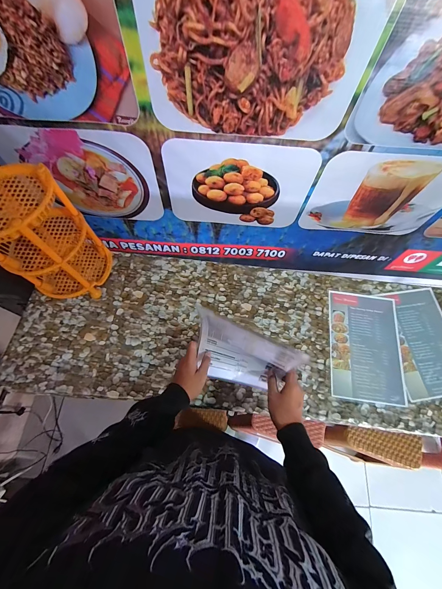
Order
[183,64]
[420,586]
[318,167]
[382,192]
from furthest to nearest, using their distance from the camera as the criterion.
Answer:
[420,586], [382,192], [318,167], [183,64]

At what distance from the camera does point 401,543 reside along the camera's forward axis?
140.6cm

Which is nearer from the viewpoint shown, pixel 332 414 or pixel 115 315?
pixel 332 414

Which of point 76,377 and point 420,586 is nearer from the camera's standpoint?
point 76,377

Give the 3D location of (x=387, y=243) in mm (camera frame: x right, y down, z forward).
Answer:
(849, -262, 1320)

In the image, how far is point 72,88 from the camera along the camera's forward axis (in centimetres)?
74.1

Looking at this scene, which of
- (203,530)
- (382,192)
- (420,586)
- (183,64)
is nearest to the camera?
(203,530)

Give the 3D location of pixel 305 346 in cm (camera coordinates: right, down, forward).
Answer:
(25.4, 15.8, 78.1)

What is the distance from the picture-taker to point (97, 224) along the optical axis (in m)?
1.303

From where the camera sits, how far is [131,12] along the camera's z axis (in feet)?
1.903

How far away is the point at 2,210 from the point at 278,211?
0.955 meters

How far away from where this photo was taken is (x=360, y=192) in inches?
40.18

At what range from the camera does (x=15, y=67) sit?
0.694 metres

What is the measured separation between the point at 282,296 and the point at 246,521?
0.647m

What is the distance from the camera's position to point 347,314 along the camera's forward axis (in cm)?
82.5

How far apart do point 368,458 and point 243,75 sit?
1.687 metres

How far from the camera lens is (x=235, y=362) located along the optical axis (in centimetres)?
64.5

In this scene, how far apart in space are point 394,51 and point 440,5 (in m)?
0.093

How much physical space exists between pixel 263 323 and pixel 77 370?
554mm

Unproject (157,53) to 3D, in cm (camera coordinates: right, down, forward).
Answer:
(-15.8, -60.1, 64.4)

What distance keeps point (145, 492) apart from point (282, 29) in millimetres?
903

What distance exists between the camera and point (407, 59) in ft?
2.080

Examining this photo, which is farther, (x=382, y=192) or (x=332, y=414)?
(x=382, y=192)
